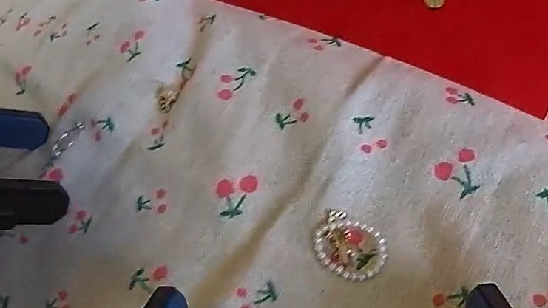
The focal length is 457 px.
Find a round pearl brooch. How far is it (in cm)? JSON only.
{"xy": [350, 244], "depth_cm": 13.6}
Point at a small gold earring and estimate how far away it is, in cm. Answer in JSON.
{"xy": [169, 94], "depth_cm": 17.7}
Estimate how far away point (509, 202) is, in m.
0.132
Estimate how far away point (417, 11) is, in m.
0.142
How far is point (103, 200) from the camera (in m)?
0.157
